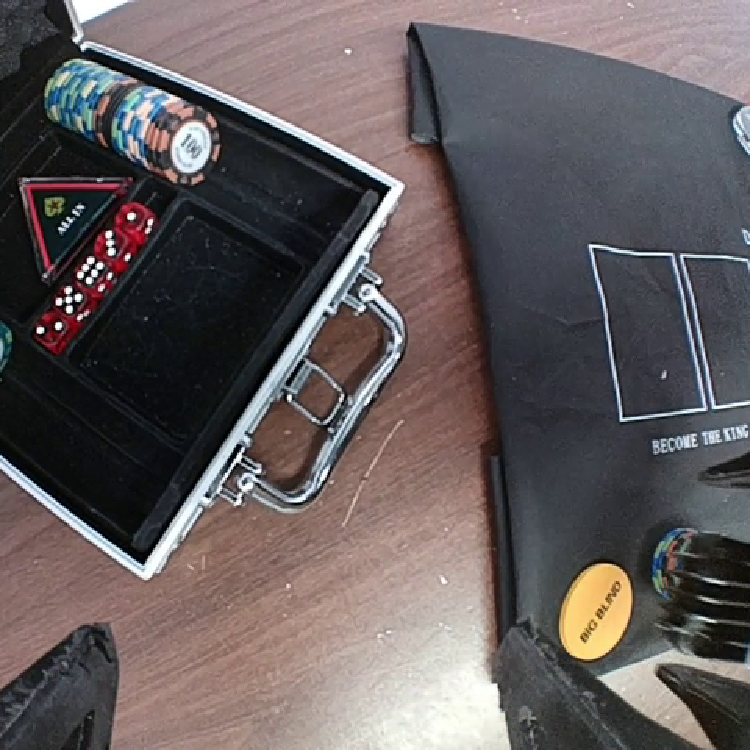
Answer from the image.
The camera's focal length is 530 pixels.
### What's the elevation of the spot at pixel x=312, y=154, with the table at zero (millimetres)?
It's 28 mm up.

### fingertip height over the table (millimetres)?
The drop is 136 mm.

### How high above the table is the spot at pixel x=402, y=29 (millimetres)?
It's 0 mm up.

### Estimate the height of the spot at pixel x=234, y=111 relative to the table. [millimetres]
Its height is 30 mm.

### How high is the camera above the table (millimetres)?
The camera is at 237 mm.

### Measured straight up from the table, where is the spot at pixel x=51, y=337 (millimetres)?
It's 21 mm up.

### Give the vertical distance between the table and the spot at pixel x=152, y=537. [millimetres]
Its height is 33 mm.

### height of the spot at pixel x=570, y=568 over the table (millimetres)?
Its height is 16 mm.

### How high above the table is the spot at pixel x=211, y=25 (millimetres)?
It's 0 mm up.

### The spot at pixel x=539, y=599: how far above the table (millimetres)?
It's 19 mm up.

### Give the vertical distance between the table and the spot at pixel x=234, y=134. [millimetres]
It's 21 mm up.

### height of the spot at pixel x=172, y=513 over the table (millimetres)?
Its height is 35 mm.

